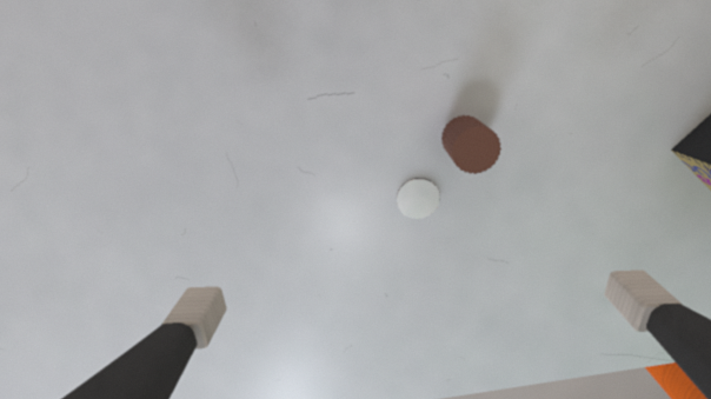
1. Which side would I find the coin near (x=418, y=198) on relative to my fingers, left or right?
right
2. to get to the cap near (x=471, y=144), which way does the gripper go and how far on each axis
right by 30 millimetres, up by 24 millimetres and forward by 65 millimetres
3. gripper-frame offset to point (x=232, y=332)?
left by 98 millimetres, down by 100 millimetres and forward by 86 millimetres
